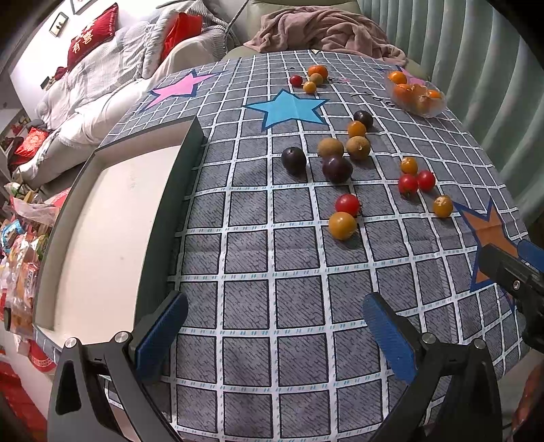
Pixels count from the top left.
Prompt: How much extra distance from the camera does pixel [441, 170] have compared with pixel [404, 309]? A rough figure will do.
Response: 6 centimetres

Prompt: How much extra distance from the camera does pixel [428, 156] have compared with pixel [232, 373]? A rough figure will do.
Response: 9 centimetres

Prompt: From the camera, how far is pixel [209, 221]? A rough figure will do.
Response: 18 centimetres

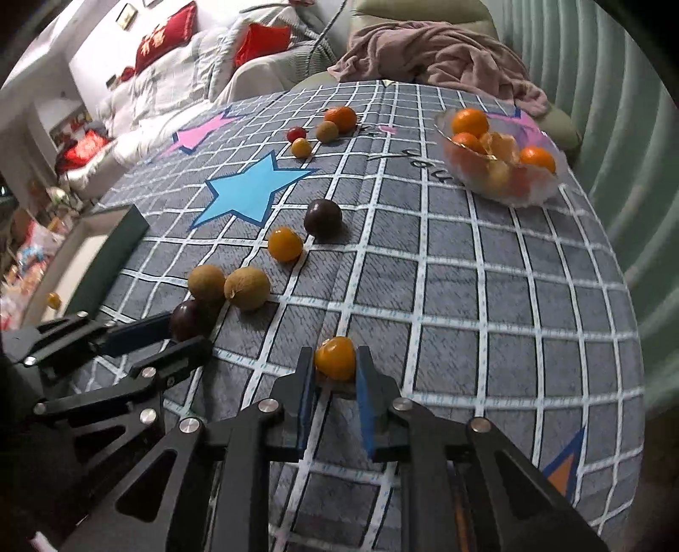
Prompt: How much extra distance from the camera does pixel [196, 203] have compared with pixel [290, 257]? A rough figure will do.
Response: 7 centimetres

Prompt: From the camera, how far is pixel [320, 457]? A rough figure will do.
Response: 10 centimetres

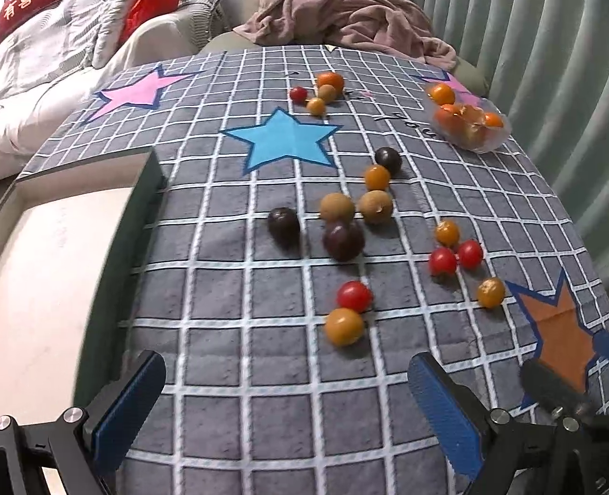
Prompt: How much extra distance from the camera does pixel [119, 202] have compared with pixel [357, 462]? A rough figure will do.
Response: 10 centimetres

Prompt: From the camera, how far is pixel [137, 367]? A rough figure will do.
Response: 8 centimetres

